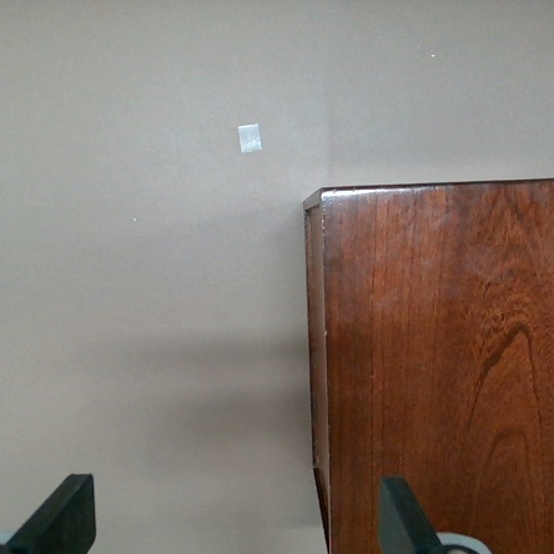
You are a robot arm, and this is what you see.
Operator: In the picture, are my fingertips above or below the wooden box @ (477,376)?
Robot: below
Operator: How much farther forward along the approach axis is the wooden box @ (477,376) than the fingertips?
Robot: 0.228 m
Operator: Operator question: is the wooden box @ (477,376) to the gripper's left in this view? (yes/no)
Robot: no
